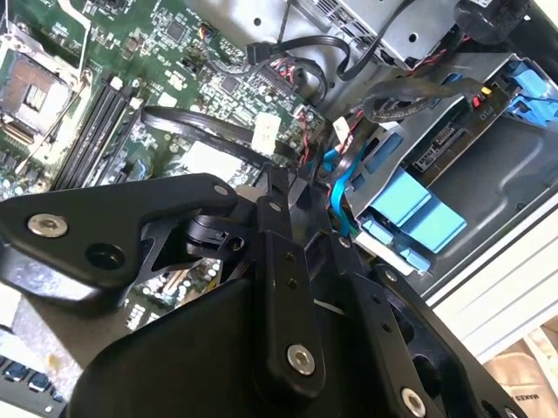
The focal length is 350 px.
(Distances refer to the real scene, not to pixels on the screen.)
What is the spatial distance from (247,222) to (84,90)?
0.27 meters

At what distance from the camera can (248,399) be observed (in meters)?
0.06

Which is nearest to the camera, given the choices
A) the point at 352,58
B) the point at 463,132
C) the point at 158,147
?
the point at 463,132

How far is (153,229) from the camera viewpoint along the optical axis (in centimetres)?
8.7

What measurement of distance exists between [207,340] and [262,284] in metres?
0.02

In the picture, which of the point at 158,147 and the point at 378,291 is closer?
the point at 378,291

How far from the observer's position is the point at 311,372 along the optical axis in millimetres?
63

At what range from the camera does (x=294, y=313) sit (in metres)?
0.07

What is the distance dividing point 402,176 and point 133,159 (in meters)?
0.25

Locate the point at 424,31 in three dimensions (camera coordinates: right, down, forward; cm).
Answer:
(8.8, -10.7, 20.7)

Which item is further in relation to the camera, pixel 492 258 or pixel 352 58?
pixel 352 58

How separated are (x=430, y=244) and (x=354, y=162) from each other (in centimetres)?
7.2

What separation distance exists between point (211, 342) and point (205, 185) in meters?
0.05

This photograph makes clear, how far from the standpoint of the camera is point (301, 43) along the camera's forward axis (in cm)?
27.0

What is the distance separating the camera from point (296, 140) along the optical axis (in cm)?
31.1

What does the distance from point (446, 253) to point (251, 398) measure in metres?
0.19

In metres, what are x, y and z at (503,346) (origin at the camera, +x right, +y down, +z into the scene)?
(0.295, 0.181, 0.447)

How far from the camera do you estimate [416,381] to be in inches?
2.75

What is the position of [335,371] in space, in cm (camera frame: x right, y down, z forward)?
(1.2, 3.5, 7.3)

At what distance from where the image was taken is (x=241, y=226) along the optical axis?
4.12 inches

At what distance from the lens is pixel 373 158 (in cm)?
22.9

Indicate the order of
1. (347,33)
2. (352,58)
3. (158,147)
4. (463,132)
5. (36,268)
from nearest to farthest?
(36,268) → (463,132) → (347,33) → (352,58) → (158,147)

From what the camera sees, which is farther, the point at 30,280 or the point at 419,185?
the point at 419,185
